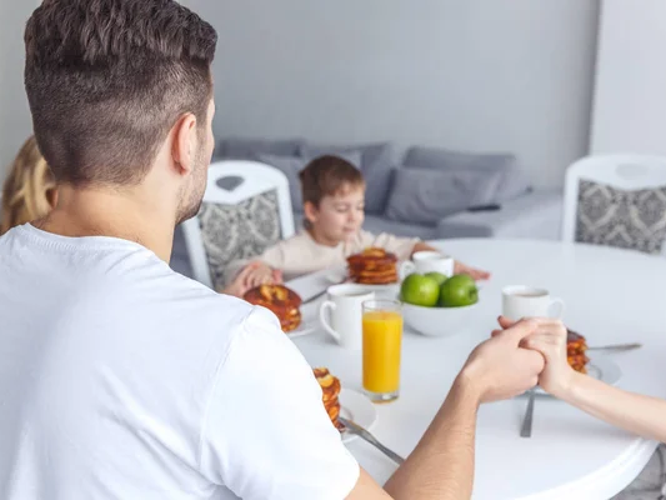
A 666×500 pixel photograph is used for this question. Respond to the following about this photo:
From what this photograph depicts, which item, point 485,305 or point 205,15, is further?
point 205,15

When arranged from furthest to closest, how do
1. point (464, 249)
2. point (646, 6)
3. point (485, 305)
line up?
1. point (646, 6)
2. point (464, 249)
3. point (485, 305)

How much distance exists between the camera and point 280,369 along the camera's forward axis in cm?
73

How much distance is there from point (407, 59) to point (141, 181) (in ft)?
13.8

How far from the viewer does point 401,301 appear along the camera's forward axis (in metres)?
1.59

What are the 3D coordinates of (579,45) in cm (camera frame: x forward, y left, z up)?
(431, -124, 103)

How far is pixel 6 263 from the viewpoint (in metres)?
0.81

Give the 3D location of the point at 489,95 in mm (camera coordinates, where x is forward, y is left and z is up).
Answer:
(4618, -844, 834)

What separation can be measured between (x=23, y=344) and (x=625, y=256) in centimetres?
200

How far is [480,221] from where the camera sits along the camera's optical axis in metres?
3.80

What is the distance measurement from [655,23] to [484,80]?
3.19ft

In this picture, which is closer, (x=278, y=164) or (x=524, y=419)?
(x=524, y=419)

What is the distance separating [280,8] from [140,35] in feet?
15.7

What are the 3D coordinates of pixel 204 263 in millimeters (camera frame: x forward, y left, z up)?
(2521, 379, -39)

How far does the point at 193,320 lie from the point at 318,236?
1817 millimetres

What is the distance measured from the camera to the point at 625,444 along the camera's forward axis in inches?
46.4

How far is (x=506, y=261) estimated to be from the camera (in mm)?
2324

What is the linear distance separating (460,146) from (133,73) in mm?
4111

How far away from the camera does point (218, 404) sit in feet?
2.35

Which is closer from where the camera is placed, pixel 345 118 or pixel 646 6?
pixel 646 6

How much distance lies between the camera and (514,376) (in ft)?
3.94

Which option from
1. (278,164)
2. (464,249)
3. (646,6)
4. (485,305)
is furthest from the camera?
(278,164)

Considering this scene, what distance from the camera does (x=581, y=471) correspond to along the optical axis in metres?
1.09
